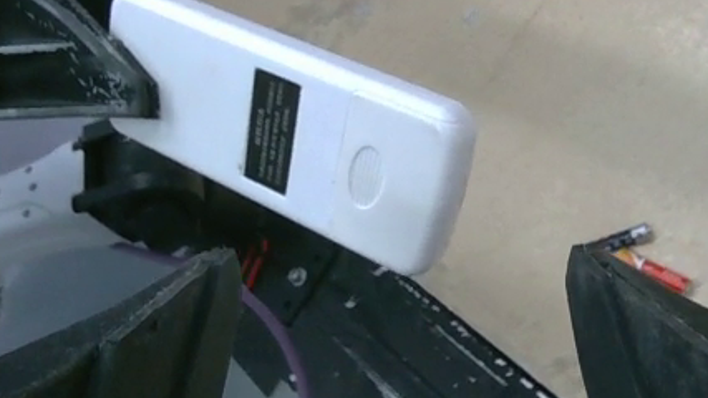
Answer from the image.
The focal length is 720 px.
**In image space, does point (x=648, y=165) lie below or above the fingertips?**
Point (x=648, y=165) appears above the fingertips in the photo.

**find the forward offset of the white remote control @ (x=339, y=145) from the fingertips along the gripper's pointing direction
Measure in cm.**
Around 5.5 cm forward.

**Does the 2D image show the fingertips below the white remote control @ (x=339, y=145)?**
Yes.

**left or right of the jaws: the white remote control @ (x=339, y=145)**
Left.

